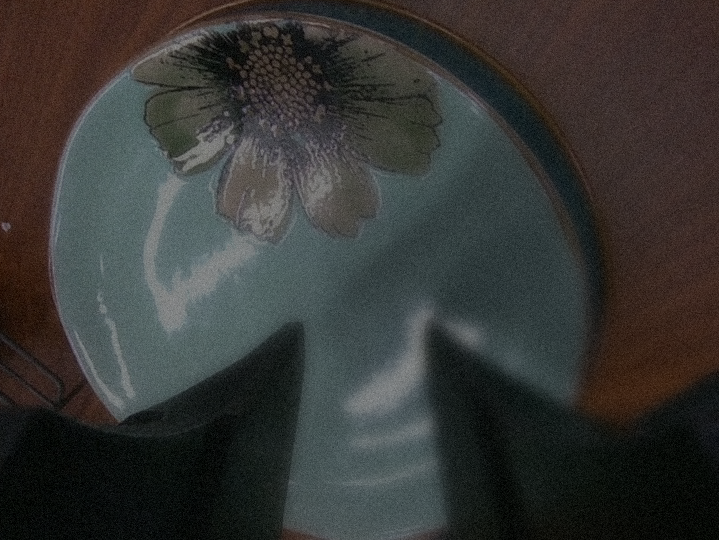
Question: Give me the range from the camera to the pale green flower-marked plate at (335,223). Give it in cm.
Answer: 15.7

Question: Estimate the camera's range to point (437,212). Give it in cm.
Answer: 14.2

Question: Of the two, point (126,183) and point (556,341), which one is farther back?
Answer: point (126,183)

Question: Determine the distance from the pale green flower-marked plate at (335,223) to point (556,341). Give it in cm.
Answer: 8.1

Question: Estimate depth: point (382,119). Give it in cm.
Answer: 13.1

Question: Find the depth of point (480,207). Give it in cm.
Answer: 13.4

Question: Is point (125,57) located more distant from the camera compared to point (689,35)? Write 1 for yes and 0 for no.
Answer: 1

